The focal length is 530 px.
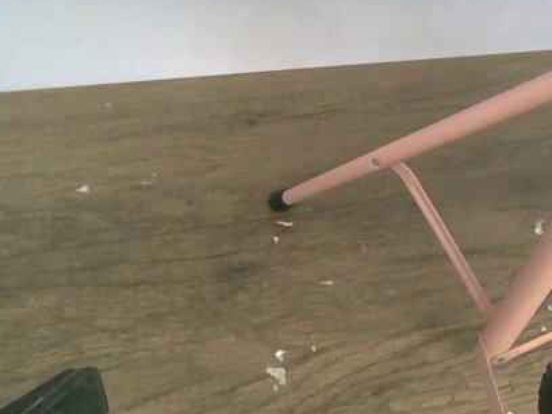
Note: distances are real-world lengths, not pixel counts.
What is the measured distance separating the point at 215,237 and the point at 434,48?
0.392 m

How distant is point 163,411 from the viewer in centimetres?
35.6

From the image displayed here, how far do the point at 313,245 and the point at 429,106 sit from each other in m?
0.249

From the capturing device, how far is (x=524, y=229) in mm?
469

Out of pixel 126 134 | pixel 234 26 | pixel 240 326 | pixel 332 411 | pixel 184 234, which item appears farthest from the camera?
pixel 234 26

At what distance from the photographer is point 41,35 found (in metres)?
0.556

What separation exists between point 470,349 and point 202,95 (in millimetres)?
385

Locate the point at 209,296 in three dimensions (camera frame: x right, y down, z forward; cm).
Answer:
(-5.1, 7.0, 41.6)

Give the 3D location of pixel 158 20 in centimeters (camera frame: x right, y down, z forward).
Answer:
(-12.2, -19.6, 56.6)

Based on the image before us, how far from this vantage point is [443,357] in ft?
1.255

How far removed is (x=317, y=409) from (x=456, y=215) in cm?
22.6

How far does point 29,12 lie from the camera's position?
0.537 m

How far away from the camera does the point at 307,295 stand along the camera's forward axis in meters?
0.418

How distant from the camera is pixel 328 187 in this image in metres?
0.407

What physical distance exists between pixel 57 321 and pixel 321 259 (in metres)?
0.206

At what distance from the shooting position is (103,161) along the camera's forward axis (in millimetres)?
518

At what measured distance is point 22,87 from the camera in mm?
593

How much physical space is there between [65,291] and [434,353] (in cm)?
28.3

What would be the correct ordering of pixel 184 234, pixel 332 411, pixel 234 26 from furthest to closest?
1. pixel 234 26
2. pixel 184 234
3. pixel 332 411

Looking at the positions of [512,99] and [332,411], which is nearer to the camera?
[512,99]

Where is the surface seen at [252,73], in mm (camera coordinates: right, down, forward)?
(-27, -156, 625)

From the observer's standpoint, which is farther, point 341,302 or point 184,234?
point 184,234
